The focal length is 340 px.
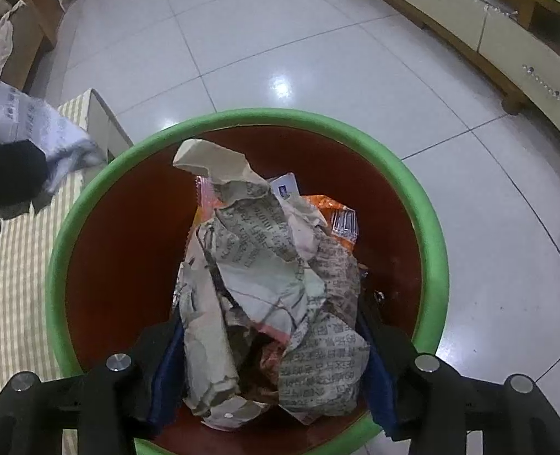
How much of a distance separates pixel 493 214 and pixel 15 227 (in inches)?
32.85

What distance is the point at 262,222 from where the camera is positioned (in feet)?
0.27

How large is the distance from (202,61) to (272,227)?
1127 mm

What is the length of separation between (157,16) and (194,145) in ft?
5.32

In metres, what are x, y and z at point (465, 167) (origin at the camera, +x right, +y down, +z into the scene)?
(0.444, -0.139, 0.710)

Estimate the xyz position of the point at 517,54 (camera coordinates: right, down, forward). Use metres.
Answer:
(0.621, -0.435, 0.627)

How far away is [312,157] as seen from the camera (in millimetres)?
236

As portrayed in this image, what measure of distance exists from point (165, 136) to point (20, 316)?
19.5 centimetres

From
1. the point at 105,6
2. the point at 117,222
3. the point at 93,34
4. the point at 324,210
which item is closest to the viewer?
the point at 324,210

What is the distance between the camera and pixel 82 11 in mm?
1607

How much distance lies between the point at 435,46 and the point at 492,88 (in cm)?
24.6

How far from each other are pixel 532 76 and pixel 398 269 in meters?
0.82

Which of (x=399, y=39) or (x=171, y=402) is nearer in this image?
(x=171, y=402)

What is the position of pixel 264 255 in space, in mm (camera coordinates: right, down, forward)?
(-4, 7, 81)

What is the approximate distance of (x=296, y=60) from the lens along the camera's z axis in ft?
3.14

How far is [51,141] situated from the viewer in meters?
0.09

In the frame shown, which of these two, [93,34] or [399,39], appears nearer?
[399,39]

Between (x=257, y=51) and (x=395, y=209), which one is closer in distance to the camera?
(x=395, y=209)

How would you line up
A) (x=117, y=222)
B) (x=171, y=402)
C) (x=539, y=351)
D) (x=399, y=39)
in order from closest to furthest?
1. (x=171, y=402)
2. (x=117, y=222)
3. (x=539, y=351)
4. (x=399, y=39)

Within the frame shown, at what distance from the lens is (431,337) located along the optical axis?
0.14 m

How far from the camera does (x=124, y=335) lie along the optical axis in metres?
0.23

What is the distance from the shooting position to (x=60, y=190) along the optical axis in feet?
0.87

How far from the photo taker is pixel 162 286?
0.29 meters
